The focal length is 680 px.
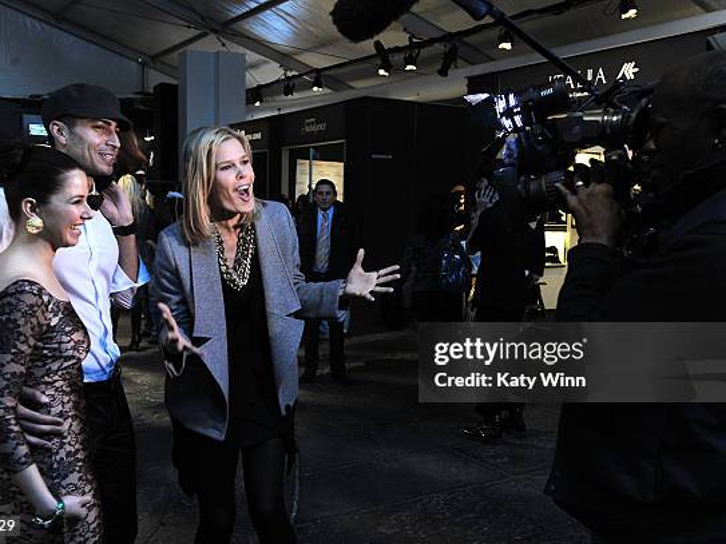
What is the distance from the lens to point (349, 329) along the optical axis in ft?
31.5

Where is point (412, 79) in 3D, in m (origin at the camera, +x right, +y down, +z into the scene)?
(1.19, -4.64, 16.37)

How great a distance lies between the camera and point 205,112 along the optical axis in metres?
8.45

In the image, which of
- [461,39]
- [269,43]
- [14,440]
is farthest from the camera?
[269,43]

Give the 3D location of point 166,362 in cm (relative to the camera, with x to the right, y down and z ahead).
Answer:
(-71, 33, 241)

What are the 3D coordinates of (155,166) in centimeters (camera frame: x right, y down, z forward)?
(-467, -238, 1517)

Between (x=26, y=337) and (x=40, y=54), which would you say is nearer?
(x=26, y=337)

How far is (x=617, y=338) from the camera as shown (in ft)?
4.81

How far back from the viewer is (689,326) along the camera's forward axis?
4.56 feet

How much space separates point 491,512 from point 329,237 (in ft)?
12.3

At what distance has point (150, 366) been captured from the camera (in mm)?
7110

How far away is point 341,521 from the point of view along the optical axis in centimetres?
358

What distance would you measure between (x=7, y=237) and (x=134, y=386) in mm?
4564

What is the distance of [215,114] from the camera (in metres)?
8.48

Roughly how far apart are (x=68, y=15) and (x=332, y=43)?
29.8ft

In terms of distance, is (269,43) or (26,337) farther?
(269,43)

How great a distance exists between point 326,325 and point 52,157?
671 centimetres

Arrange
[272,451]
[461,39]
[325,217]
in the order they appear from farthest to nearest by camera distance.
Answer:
1. [461,39]
2. [325,217]
3. [272,451]

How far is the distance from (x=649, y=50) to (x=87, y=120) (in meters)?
8.34

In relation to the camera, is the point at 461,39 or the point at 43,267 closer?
the point at 43,267

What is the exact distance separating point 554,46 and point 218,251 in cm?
1216

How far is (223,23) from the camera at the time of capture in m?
16.8

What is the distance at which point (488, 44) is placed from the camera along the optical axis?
14239 mm
